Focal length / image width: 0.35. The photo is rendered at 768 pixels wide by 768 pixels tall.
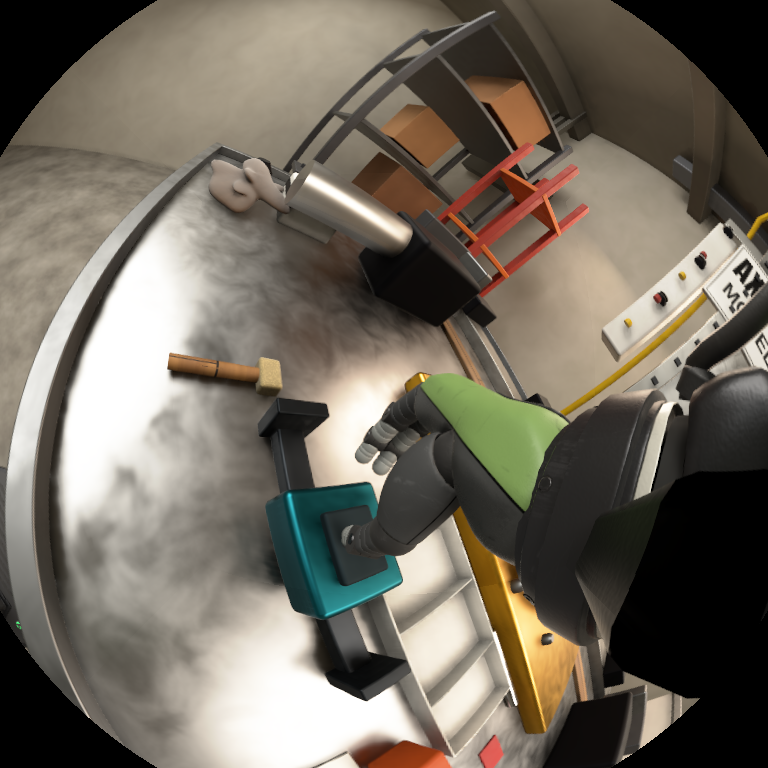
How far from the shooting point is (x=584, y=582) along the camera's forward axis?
0.018 meters

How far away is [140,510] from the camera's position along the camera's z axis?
0.122 metres

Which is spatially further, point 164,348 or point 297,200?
point 297,200

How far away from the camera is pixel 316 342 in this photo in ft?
1.204

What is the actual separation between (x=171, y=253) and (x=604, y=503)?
43.5cm

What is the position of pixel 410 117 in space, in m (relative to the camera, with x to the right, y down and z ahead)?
(0.191, -1.919, 1.248)

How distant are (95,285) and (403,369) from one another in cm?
47.8

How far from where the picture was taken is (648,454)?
0.094 ft

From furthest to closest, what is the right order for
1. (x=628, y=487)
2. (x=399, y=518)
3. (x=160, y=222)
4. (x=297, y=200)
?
(x=297, y=200), (x=160, y=222), (x=399, y=518), (x=628, y=487)

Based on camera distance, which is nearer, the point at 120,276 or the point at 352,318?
the point at 120,276

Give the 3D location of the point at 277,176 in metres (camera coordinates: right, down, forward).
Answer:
(-0.351, -0.683, 0.650)

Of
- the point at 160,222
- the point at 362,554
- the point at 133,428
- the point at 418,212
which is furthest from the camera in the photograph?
the point at 418,212

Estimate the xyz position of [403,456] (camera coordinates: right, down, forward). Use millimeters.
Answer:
(7, 27, 97)

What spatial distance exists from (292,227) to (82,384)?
0.522m

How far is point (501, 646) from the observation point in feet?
0.774

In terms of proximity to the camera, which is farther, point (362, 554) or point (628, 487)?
point (362, 554)

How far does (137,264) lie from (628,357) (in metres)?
2.246

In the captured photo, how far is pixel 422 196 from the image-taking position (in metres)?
1.482

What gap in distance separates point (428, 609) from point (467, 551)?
0.129 metres

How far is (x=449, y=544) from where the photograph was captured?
306 millimetres

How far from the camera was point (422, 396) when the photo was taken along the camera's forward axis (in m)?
0.126

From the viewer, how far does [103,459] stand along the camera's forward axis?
0.116 metres

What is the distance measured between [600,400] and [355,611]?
6.388 ft
